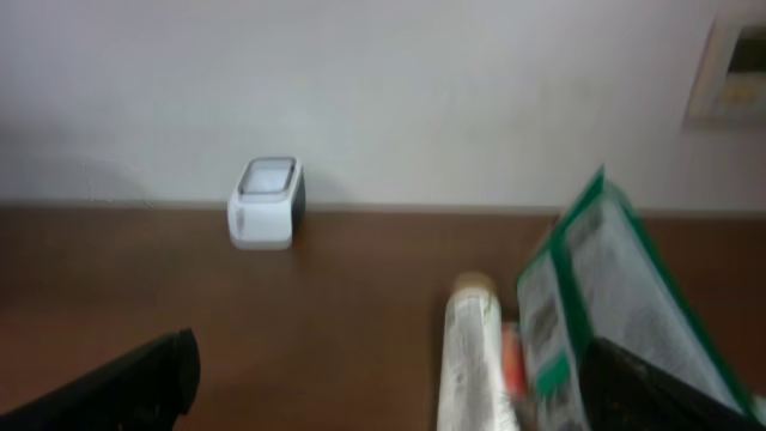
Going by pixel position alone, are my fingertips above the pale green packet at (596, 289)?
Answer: No.
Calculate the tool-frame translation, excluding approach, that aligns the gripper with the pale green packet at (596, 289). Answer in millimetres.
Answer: Right by 135 millimetres, then down by 71 millimetres.
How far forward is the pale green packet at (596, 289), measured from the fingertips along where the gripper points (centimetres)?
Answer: Approx. 12.9 centimetres.
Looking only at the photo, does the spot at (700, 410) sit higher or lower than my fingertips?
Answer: Lower.
